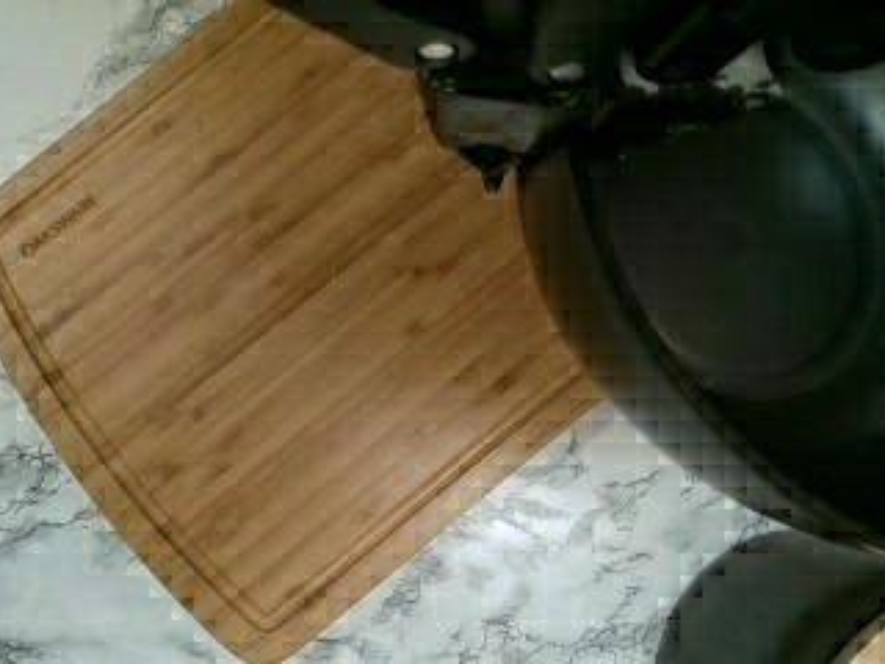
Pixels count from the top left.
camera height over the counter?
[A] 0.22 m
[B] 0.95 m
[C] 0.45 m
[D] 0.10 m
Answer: C
